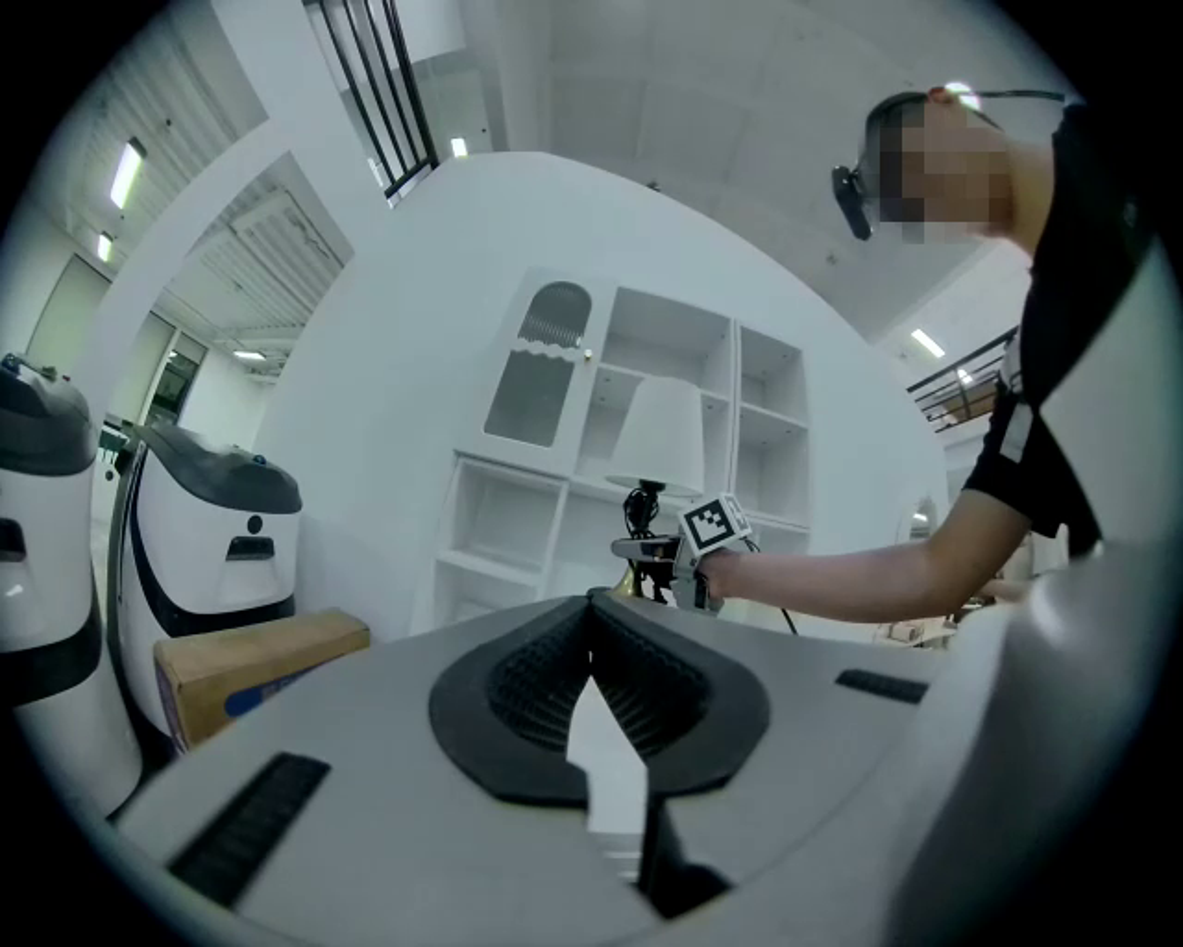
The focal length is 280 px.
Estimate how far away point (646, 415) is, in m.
0.399
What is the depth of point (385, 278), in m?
1.105
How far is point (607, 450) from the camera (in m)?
0.966
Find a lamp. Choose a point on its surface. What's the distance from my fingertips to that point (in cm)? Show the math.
Where the fingertips would meet: at (609, 597), depth ≈ 11.0 cm
Lamp: at (664, 435), depth ≈ 38.0 cm
Forward = object depth − fingertip depth = 38.0 − 11.0 = 27.0 cm
Right of the fingertips ≈ 9.5 cm
Down from the fingertips ≈ -10.1 cm
Total distance = √(forward² + right² + down²) = √(27.0² + 9.5² + (-10.1)²) = 30.4 cm
